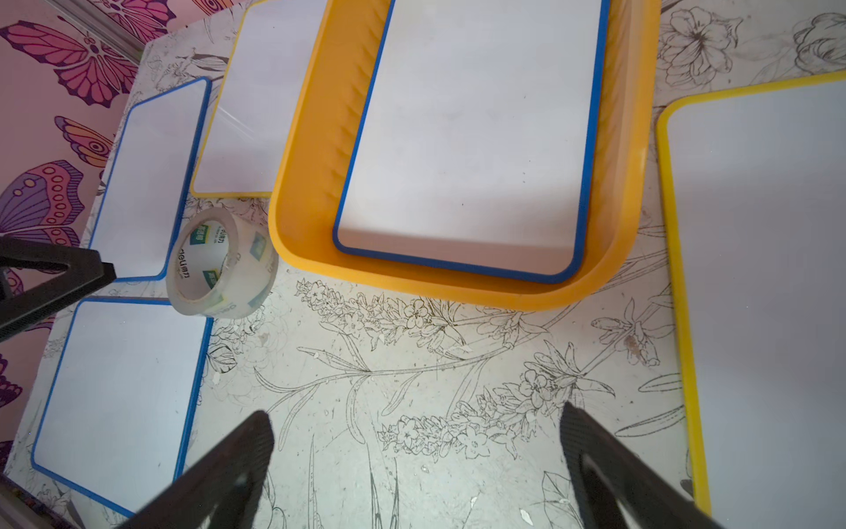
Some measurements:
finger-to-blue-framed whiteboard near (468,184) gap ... 7.7 inches
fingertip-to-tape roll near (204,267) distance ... 13.4 inches
